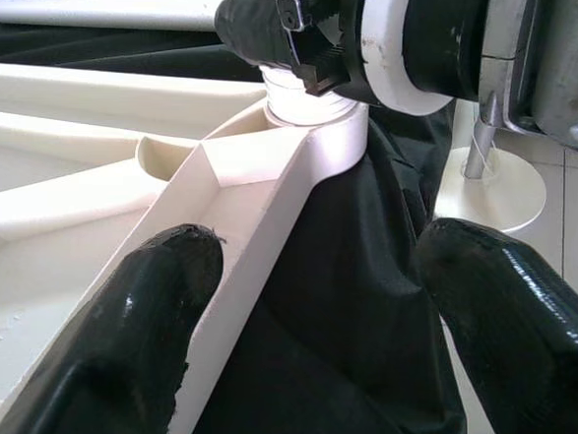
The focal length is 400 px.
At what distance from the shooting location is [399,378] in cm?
16.5

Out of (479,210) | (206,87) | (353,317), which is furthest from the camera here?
(479,210)

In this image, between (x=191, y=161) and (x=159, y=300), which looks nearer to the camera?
(x=159, y=300)

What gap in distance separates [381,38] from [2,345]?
0.212 meters

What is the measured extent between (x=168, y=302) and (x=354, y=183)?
160 millimetres

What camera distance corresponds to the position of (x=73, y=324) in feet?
0.201

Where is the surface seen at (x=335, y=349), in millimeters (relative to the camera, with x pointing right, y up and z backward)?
(19, -55, -164)

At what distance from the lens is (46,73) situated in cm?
26.8

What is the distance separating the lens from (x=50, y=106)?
287 mm

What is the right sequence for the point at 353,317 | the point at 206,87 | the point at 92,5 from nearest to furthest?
the point at 353,317 → the point at 206,87 → the point at 92,5

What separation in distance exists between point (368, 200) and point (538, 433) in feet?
0.501

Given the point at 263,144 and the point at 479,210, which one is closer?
the point at 263,144

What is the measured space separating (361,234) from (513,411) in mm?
132

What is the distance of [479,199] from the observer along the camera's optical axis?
3.112 feet

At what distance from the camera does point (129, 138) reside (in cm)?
21.7

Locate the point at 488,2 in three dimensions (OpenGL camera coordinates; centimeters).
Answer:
(5.1, 5.5, -10.3)

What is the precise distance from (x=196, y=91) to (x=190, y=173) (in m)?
0.065

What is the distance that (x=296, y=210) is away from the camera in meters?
0.202

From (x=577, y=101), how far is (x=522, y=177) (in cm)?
94.7

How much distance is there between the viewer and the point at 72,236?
0.726 ft

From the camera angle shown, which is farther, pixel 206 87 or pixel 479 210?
pixel 479 210

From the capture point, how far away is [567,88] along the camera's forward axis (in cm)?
9.5

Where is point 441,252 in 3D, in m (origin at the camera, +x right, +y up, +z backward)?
(0.035, -0.008, -0.090)
